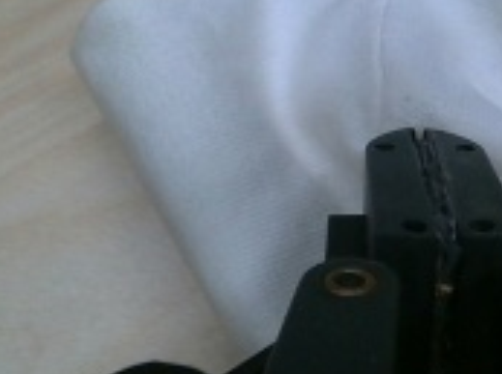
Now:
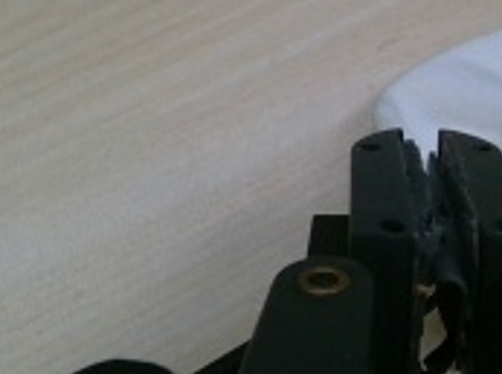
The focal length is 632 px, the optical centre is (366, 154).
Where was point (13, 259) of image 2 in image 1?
out of view
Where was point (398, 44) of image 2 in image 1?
out of view
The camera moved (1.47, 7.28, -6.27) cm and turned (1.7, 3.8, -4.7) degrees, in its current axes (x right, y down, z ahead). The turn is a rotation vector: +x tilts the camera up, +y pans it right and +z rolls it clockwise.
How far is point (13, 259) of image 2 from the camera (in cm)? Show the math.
Match in image 1: out of view, so can't triangulate
Estimated depth: about 12.8 cm
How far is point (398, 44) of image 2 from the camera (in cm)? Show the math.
Match in image 1: out of view, so can't triangulate
Estimated depth: about 16.8 cm
